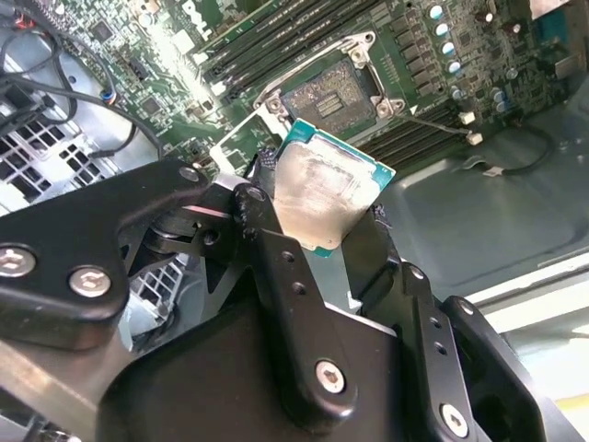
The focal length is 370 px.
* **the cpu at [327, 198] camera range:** 14.6 centimeters
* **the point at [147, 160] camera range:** 33.2 centimeters
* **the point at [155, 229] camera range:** 9.9 centimeters
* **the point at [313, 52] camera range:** 26.3 centimeters
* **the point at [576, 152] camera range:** 23.7 centimeters
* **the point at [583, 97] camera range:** 22.6 centimeters
